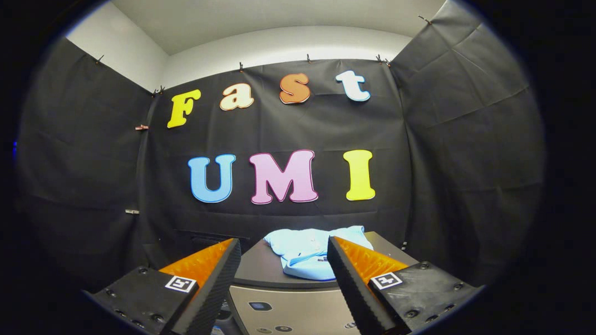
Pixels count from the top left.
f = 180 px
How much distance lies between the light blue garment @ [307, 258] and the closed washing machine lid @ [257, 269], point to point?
approx 0.112 metres
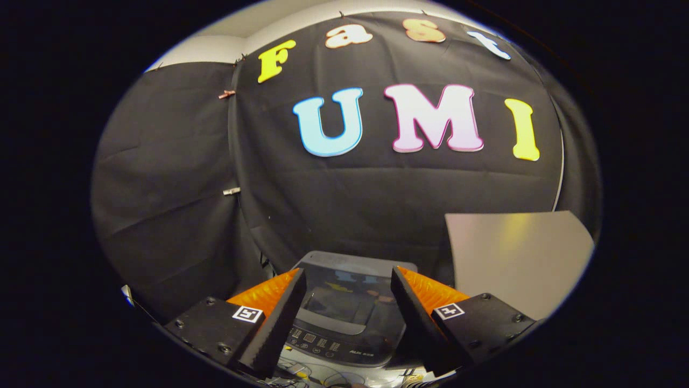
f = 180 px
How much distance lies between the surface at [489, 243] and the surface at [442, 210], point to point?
approx 0.475 metres
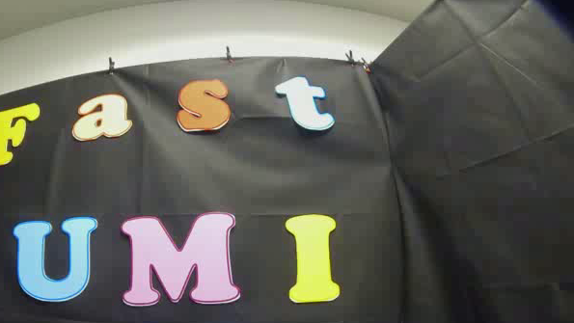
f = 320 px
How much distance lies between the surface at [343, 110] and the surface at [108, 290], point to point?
approx 1.090 metres
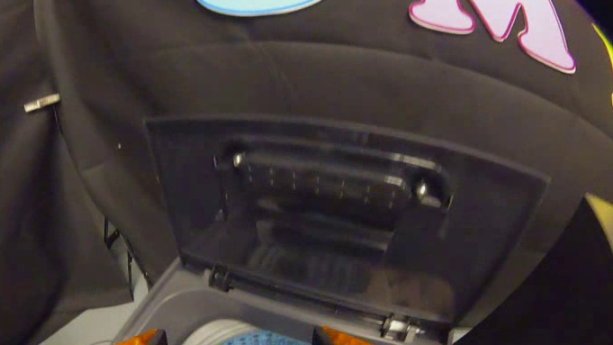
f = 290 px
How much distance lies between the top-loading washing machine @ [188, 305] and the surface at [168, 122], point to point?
approx 0.262 metres
